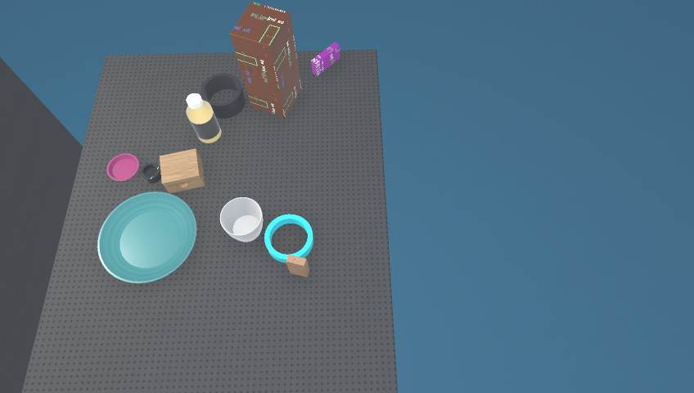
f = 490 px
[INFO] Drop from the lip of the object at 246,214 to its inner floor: 2.4 inches
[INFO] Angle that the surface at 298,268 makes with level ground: 89°
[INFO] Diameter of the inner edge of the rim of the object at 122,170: 2.4 inches
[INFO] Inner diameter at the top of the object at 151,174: 1.2 inches
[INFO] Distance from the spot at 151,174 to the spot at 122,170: 2.7 inches
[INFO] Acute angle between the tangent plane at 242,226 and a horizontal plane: 0°
